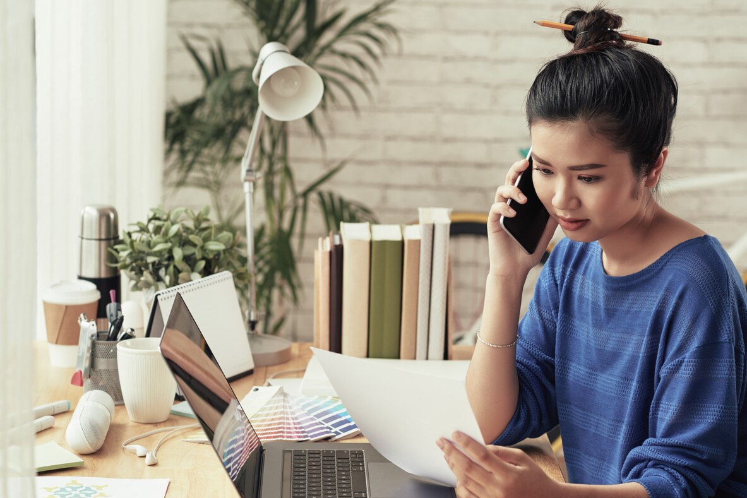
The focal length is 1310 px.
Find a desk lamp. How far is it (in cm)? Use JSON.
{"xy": [278, 105], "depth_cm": 217.0}
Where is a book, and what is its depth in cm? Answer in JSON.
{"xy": [424, 282], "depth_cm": 209.7}
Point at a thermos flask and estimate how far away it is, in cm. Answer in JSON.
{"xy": [100, 255], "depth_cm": 209.4}
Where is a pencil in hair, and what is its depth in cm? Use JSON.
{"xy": [622, 36], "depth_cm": 173.4}
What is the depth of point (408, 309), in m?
2.09
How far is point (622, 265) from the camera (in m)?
1.79
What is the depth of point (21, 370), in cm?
137.4
